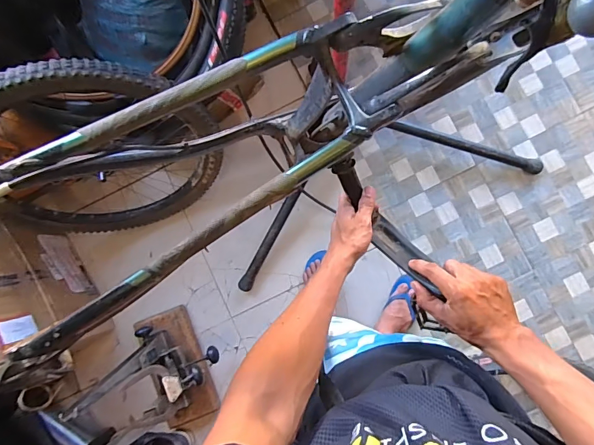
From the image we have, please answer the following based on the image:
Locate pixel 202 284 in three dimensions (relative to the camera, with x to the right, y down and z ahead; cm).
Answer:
(-31.9, 20.8, 140.2)

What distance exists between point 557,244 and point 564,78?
558 mm

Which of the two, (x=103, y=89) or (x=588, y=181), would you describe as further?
(x=588, y=181)

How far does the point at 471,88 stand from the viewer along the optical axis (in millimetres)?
1325

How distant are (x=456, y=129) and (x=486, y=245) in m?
0.404

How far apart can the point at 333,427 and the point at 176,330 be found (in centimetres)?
105.8

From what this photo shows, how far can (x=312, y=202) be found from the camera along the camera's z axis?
131.3 centimetres

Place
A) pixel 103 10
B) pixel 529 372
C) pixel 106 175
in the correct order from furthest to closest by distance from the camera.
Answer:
1. pixel 106 175
2. pixel 103 10
3. pixel 529 372

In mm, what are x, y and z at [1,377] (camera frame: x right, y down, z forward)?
(-272, 142, 392)

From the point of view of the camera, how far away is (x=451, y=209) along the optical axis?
132.6cm

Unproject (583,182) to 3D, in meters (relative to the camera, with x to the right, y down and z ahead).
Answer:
(0.945, -0.134, 1.273)

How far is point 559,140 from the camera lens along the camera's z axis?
1.293 m

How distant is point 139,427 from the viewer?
106.0cm

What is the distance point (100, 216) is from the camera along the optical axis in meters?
1.335

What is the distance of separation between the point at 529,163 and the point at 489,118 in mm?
200

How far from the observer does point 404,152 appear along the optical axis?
53.29 inches

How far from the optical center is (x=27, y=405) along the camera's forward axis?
432mm

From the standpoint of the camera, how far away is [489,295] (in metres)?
0.489

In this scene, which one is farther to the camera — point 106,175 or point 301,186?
point 301,186

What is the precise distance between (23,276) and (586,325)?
5.552ft

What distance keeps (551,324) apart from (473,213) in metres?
0.430

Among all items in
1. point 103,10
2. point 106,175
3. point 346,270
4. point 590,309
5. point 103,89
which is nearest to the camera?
point 346,270

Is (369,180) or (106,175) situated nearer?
(106,175)
